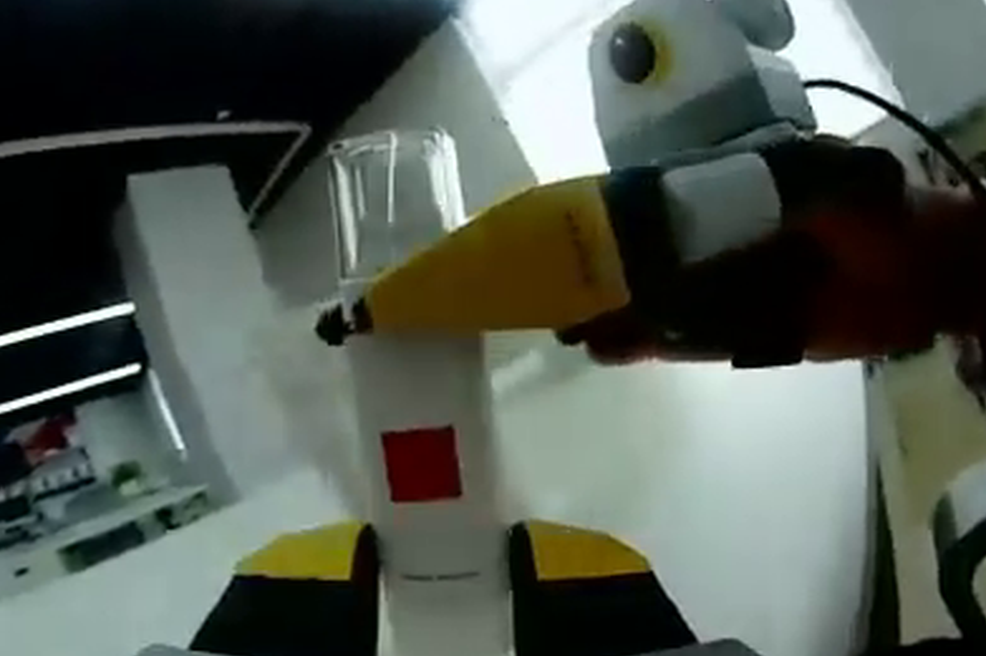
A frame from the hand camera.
3D dist the small red square label at x=417, y=437 to the orange glove at x=863, y=286 ... 155 mm
the small red square label_width ... 15 mm
depth order the small red square label vs the orange glove - farther ... the orange glove
